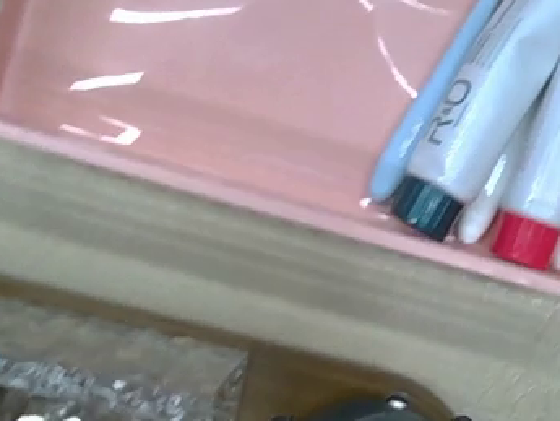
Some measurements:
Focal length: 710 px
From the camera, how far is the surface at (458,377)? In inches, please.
Approximately 12.2 inches.
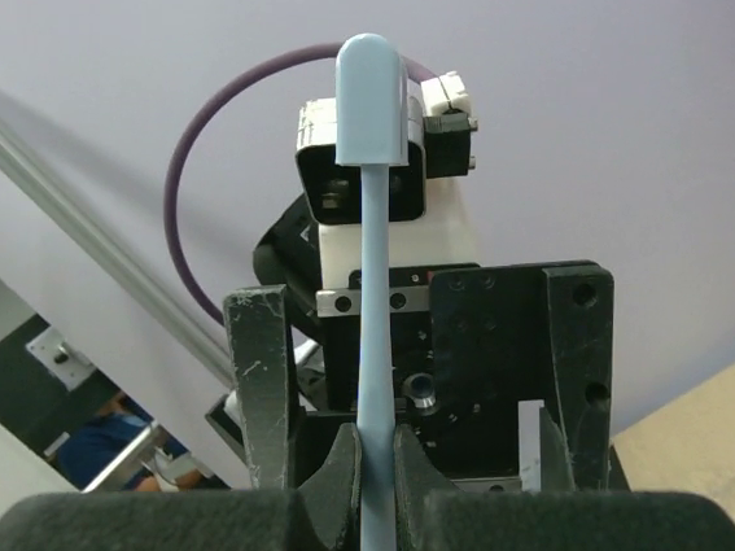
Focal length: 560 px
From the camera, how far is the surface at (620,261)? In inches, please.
Approximately 26.1 inches.
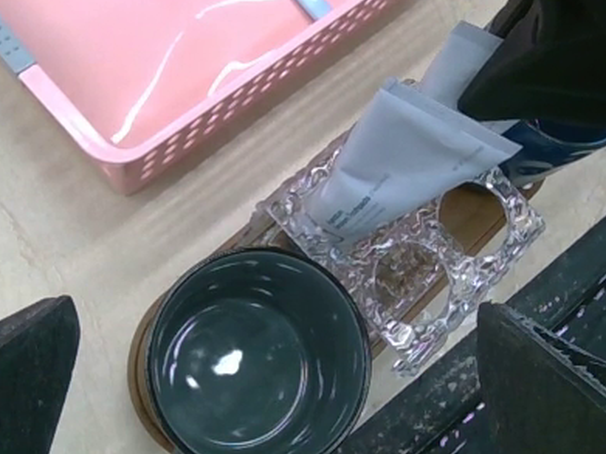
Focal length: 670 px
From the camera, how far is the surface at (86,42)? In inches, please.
Approximately 15.8 inches.
